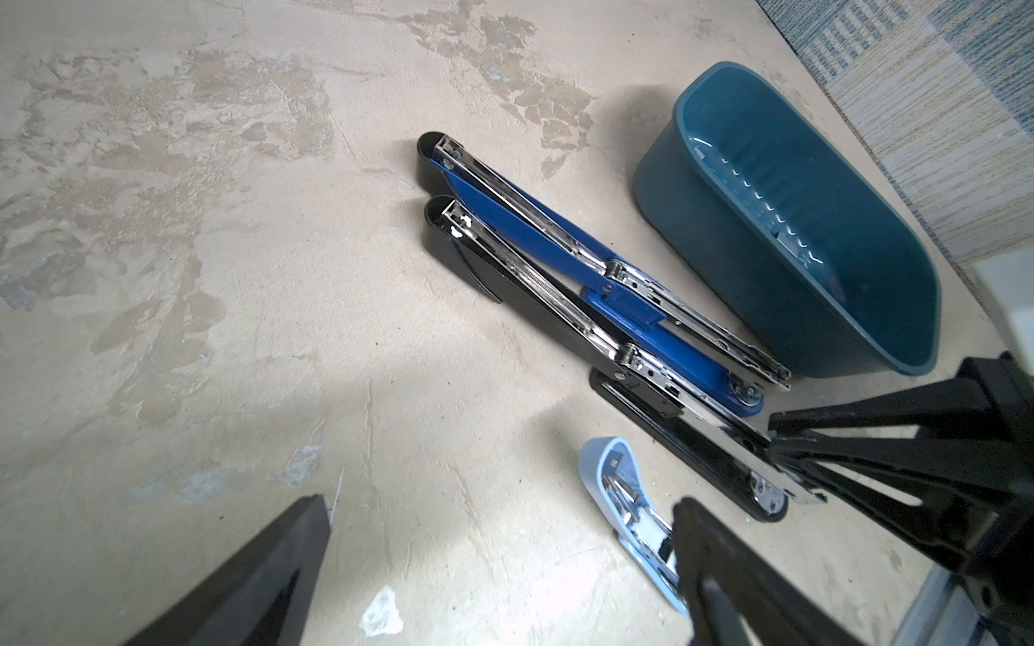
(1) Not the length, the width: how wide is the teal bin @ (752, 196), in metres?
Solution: It measures about 0.224m.
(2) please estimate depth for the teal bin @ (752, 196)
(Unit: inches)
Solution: Somewhere near 14.1in.
